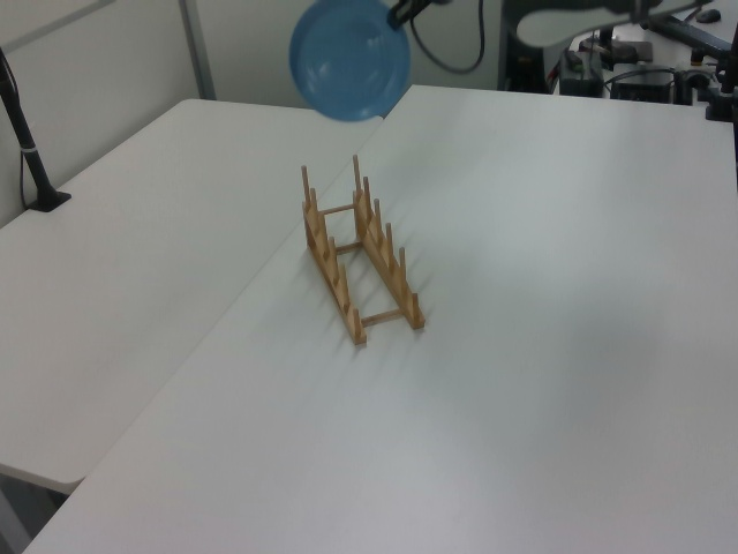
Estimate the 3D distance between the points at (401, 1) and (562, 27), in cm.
29.5
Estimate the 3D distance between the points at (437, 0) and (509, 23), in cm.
14.9
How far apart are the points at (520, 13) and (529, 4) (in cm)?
1.6
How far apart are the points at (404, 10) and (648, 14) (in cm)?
34.7
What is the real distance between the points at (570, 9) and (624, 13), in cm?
6.5
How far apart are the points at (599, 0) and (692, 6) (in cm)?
11.1
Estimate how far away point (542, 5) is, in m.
0.858
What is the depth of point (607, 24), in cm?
87.5
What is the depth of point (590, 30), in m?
0.888
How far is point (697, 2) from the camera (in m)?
0.833
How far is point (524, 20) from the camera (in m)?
0.877
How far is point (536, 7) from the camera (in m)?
0.861
